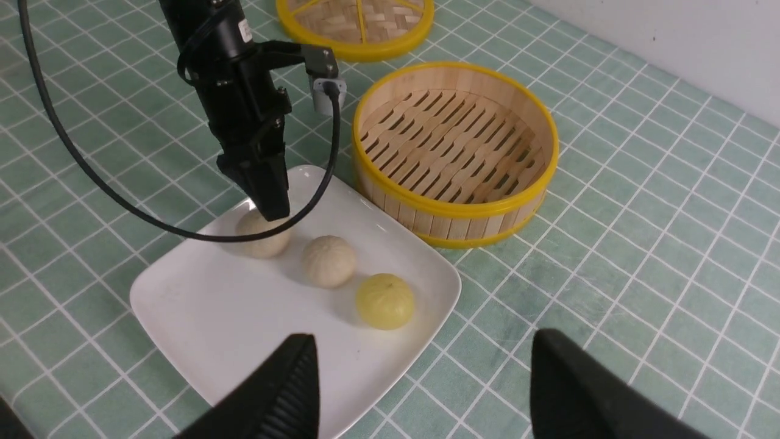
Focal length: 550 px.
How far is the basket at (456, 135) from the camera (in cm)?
61.7
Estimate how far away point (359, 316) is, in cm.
52.2
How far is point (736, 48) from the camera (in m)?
0.716
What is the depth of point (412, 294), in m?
0.539
